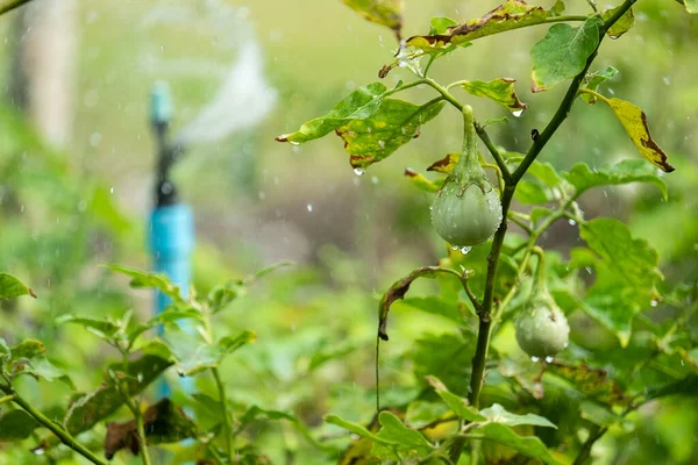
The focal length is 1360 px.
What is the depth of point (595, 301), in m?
1.004
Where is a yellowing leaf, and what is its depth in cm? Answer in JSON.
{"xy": [639, 131], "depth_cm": 74.8}
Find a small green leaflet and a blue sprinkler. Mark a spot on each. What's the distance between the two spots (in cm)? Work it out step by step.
Small green leaflet: at (340, 114), depth ~ 73.6 cm
Blue sprinkler: at (170, 214), depth ~ 144.7 cm
Difference in the image plane ~ 19.0 cm
Depth difference = 144.7 - 73.6 = 71.1 cm
Distance = sqrt(difference in the image plane**2 + depth difference**2) = sqrt(19.0**2 + 71.1**2) = 73.6 cm
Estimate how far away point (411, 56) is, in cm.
73.6
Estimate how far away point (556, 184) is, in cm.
93.8
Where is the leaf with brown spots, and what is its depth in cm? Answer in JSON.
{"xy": [385, 130], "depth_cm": 77.6}
